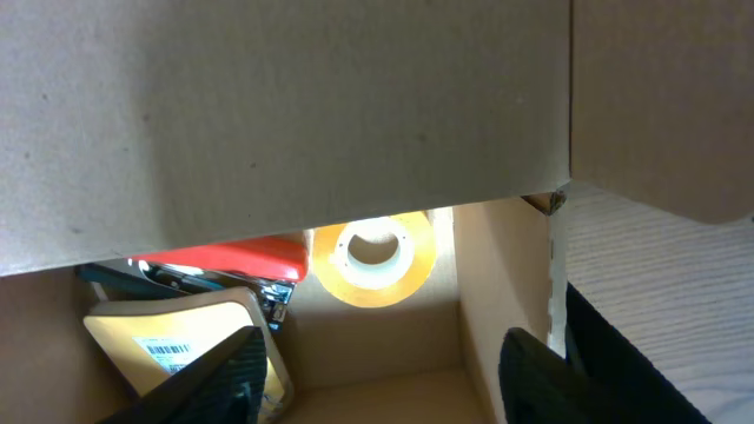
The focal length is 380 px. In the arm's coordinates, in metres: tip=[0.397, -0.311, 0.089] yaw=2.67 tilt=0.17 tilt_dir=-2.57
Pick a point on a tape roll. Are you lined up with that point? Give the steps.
Tape roll: pixel (370, 286)
Going straight down, the gripper lands at: (361, 230)
Offset right in the picture ~ 0.003 m
Offset up in the picture ~ -0.026 m
Picture right, in the arm's axes = (cos(yaw), sin(yaw)) = (cos(2.67), sin(2.67)) = (-0.891, 0.454)
Picture up, in the arm's axes = (-sin(yaw), cos(yaw)) = (-0.454, -0.891)
Move = offset right * picture right + offset up * picture up = 0.003 * (-0.891, 0.454) + (-0.026) * (-0.454, -0.891) = (0.009, 0.025) m
Goal = tip + move = (0.397, -0.311) + (0.009, 0.025) = (0.406, -0.286) m
Length of the move = sqrt(0.009**2 + 0.025**2) = 0.027 m
Lined up (within 0.02 m)? 0.027 >= 0.02, so no
